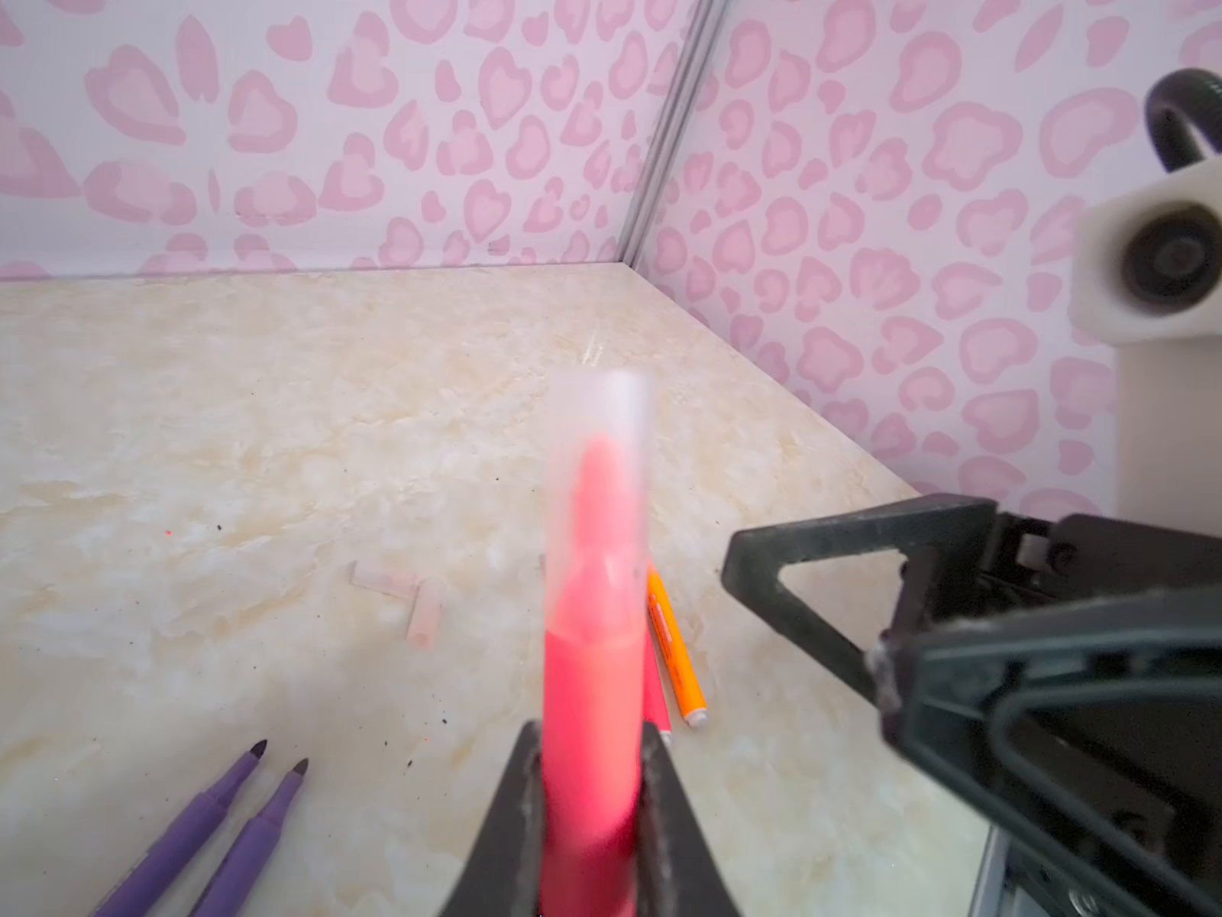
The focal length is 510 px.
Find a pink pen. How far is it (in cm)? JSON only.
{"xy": [597, 704], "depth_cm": 6.9}
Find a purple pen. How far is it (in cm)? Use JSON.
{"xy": [189, 835], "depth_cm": 20.5}
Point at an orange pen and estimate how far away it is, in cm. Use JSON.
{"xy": [668, 635], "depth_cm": 34.5}
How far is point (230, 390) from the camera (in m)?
0.390
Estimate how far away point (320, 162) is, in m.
0.521
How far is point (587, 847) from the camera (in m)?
0.068
